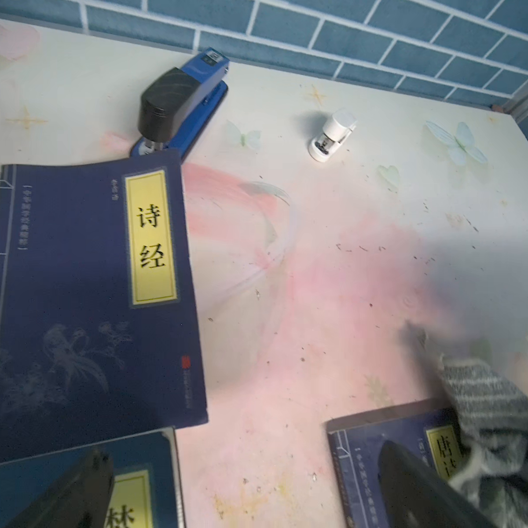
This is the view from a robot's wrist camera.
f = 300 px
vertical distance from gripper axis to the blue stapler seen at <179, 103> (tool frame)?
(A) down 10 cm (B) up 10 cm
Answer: (B)
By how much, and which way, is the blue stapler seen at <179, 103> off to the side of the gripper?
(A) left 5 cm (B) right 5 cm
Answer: (A)
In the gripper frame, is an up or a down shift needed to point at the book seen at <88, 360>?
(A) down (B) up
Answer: (A)
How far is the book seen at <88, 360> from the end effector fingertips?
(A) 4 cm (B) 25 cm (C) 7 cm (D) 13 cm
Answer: (D)
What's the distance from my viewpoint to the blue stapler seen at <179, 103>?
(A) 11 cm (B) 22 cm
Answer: (B)
